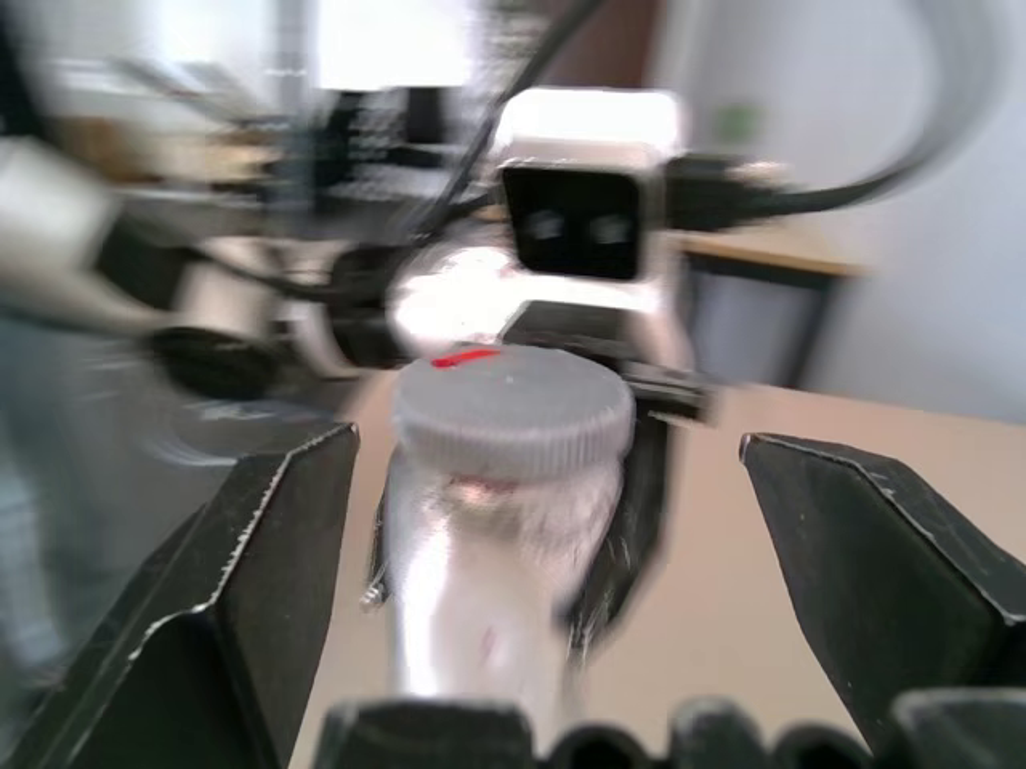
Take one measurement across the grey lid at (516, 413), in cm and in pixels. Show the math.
Real span: about 4.1 cm
Opposite edges: (393, 413), (632, 413)
Apparent span = 632 - 393 = 239 px
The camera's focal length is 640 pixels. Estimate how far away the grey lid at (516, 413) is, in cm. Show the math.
Distance from the camera = focal length * real span / apparent span = 640 * 4.1 / 239 = 11.0 cm
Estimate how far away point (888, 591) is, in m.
0.070
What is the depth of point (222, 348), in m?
0.285
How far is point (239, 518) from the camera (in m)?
0.067
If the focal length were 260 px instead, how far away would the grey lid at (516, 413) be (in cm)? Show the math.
Distance from the camera = focal length * real span / apparent span = 260 * 4.1 / 239 = 4.5 cm
